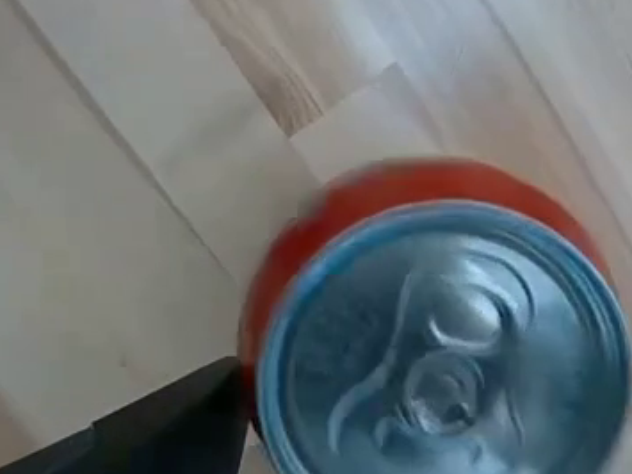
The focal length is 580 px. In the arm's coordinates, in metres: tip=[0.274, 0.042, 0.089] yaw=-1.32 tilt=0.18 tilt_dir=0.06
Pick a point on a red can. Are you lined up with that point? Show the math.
Red can: pixel (426, 362)
Where the gripper would land: (446, 386)
Error right in the picture ≈ -0.004 m
Error up in the picture ≈ 0.008 m
Picture right, in the arm's axes = (cos(yaw), sin(yaw)) = (cos(-1.32), sin(-1.32)) = (0.248, -0.969)
Picture up, in the arm's axes = (-sin(yaw), cos(yaw)) = (0.969, 0.248)
Move = error right · picture right + error up · picture up = -0.004 · (0.248, -0.969) + 0.008 · (0.969, 0.248) = (0.007, 0.006) m
Target = tip + move = (0.274, 0.042) + (0.007, 0.006) = (0.281, 0.048) m
Length of the move = √(0.007² + 0.006²) = 0.009 m
Lined up (within 0.02 m)? 0.009 < 0.02, so yes
